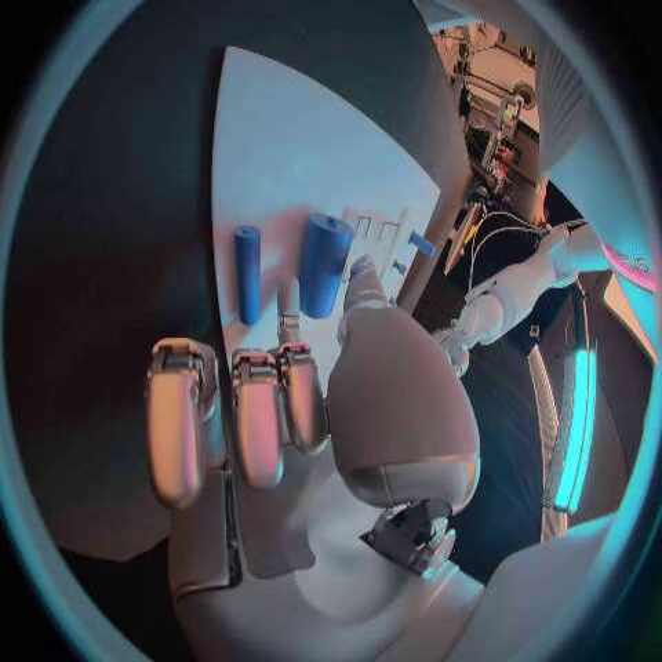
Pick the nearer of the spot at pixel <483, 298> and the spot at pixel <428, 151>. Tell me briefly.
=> The spot at pixel <428, 151> is the nearer one.
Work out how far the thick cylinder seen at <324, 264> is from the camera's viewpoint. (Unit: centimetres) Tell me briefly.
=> The depth is 12.4 centimeters.
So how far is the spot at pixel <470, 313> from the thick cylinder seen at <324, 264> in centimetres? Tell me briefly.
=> It comes to 39.5 centimeters.
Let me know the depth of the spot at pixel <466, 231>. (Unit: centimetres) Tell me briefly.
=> Looks like 132.0 centimeters.
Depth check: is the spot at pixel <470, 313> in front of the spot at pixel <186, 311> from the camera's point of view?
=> No.
